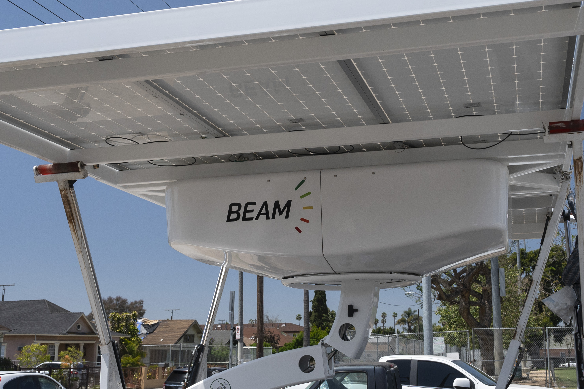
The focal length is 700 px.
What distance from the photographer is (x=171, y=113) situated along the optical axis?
4529 mm

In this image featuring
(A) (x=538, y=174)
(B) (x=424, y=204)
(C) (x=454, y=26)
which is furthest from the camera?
(A) (x=538, y=174)

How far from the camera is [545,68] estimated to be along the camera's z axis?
144 inches

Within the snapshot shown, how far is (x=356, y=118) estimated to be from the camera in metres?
4.45

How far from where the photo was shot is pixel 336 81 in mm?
3919

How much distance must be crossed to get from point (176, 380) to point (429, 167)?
18574 millimetres

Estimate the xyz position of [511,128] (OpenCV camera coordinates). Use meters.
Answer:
(1.32, -0.40, 4.17)

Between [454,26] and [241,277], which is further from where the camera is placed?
[241,277]

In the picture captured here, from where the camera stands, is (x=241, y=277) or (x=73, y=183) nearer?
(x=73, y=183)

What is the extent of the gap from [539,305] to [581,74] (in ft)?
132

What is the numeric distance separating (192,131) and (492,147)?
2.03 meters

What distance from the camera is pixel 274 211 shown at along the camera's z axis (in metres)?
4.88

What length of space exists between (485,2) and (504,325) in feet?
106

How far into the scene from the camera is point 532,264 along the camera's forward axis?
47.6 meters

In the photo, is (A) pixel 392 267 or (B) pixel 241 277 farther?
(B) pixel 241 277

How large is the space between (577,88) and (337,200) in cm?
170

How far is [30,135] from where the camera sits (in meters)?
4.93

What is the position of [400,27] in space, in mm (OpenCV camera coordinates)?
(492, -758, 3164)

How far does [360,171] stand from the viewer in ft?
15.5

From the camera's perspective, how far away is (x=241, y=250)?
16.1 ft

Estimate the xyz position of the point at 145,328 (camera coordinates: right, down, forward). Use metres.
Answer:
(-2.32, 2.12, 11.07)

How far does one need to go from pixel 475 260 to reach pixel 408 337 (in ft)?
68.3

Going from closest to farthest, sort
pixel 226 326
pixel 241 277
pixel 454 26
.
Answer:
pixel 454 26 < pixel 241 277 < pixel 226 326
